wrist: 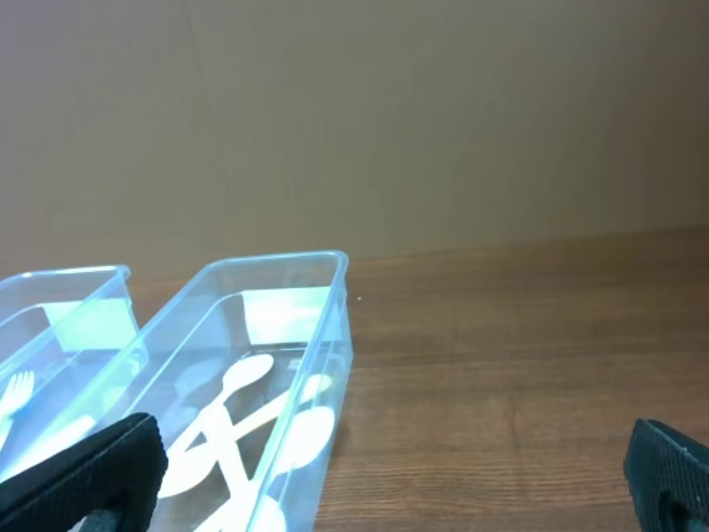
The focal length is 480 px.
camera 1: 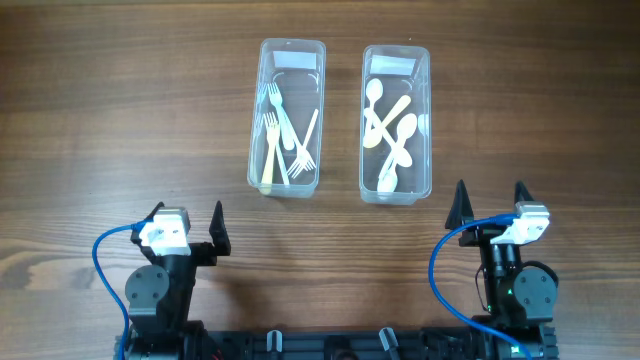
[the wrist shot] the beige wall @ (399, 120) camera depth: 555 millimetres
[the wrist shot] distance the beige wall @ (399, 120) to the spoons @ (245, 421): 367 millimetres
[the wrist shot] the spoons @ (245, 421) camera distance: 370 millimetres
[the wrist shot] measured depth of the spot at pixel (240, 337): 462 millimetres
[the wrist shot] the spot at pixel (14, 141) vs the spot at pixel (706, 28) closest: the spot at pixel (706, 28)
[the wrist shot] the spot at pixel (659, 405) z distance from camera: 330 millimetres
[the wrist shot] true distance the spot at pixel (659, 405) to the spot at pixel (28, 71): 711 millimetres
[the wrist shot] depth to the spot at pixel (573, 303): 469 millimetres
